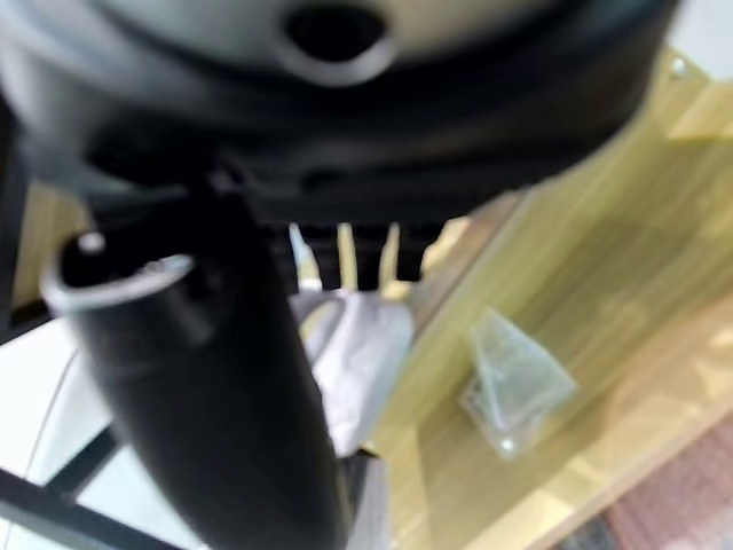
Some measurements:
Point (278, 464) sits 64 mm from the camera.
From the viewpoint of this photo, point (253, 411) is 58 mm away.
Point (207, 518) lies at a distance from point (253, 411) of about 27 mm.
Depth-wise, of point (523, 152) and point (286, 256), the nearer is point (523, 152).
